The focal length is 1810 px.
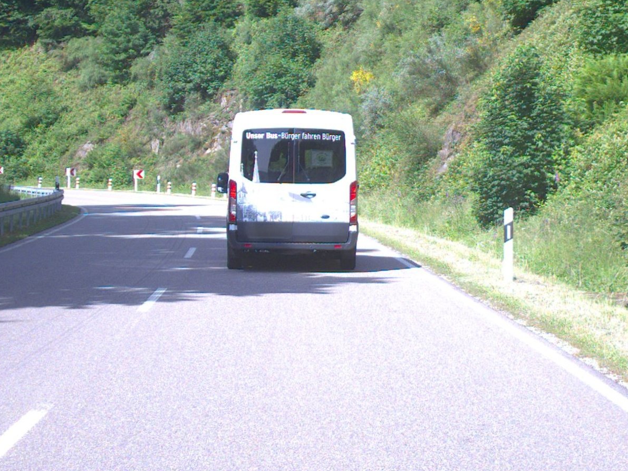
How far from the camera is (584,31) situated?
55618mm

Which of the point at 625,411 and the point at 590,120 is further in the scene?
the point at 590,120

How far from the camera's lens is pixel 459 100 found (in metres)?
65.1

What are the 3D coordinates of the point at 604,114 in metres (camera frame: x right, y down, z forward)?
(7.04, -2.90, 43.63)

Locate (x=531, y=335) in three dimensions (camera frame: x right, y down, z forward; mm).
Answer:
(2065, 942, 17147)

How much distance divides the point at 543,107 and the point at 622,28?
20.6ft

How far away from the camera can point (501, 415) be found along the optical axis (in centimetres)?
1152

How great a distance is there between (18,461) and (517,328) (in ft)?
29.0

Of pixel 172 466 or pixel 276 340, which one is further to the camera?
pixel 276 340

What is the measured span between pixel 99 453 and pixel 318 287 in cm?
1397

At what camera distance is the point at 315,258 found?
90.7 feet

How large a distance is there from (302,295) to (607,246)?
8193mm

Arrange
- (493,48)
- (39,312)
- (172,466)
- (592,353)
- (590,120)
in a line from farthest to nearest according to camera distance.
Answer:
1. (493,48)
2. (590,120)
3. (39,312)
4. (592,353)
5. (172,466)

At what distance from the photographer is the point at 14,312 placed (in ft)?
64.8

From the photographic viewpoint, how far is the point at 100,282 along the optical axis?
80.3 feet

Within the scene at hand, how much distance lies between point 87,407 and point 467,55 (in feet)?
180

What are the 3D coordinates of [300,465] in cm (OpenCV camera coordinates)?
(-7, 120, 957)

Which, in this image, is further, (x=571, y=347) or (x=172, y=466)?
(x=571, y=347)

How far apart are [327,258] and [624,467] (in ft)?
59.7

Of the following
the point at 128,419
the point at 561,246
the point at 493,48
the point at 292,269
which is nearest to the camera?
the point at 128,419

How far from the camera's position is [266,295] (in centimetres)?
2229

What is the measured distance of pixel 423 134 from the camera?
61.7m

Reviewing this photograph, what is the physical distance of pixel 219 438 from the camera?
1050 centimetres
